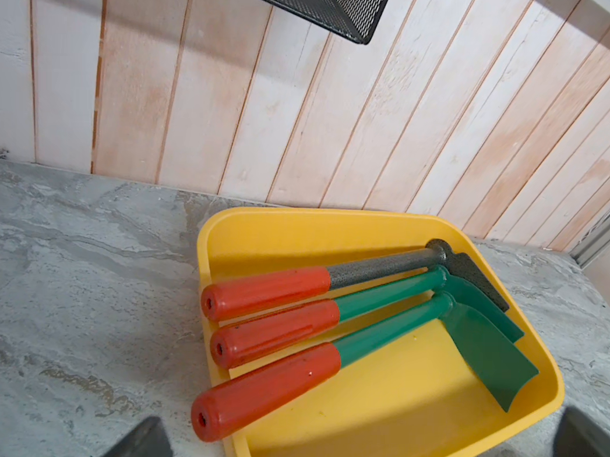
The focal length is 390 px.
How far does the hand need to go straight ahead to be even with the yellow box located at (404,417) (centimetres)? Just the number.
18.5
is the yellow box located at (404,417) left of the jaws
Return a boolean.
False
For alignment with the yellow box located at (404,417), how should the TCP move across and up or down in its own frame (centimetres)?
4.1 right and 24.7 down
